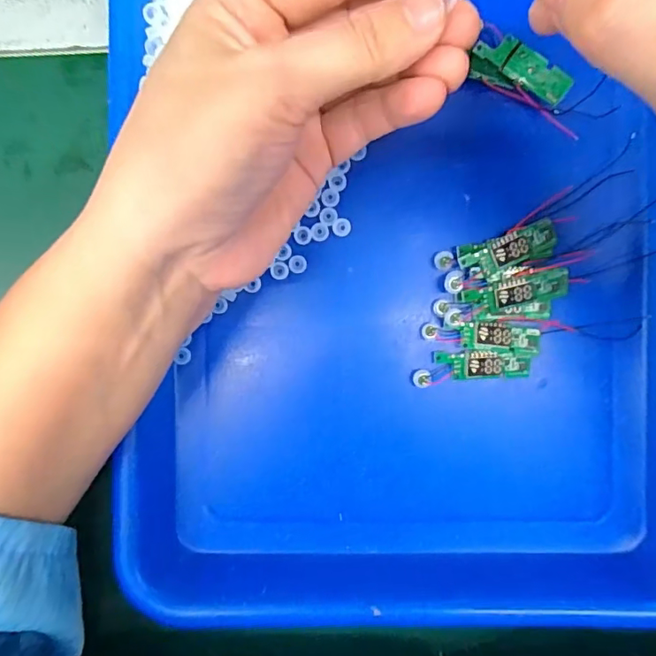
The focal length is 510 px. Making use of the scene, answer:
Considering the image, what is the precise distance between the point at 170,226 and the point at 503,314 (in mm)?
151

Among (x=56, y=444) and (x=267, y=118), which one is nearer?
(x=267, y=118)

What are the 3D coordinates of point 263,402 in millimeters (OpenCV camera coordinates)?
(-30, 35, 237)

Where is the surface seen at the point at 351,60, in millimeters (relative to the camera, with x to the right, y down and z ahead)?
(6, -72, 136)

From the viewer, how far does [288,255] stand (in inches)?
8.87

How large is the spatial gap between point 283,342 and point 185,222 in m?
0.10

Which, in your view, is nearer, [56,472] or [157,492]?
[56,472]

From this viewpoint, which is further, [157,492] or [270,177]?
[157,492]

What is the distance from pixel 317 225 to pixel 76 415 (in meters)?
0.12

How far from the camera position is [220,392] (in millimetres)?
233

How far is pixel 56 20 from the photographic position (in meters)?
0.23

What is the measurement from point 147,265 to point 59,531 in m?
0.12

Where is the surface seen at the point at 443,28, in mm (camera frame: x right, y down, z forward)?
(32, -84, 143)

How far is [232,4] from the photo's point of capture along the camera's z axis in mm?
145

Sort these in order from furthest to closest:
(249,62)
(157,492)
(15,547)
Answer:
(157,492), (15,547), (249,62)

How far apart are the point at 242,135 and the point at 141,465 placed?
146 mm

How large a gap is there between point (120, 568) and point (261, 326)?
115 mm

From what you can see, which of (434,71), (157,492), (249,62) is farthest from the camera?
(157,492)

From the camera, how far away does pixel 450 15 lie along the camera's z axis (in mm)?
144

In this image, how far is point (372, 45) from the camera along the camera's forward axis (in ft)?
0.45

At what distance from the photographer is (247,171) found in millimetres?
135

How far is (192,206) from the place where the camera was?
0.14m

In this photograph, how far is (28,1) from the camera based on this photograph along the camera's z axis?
229mm
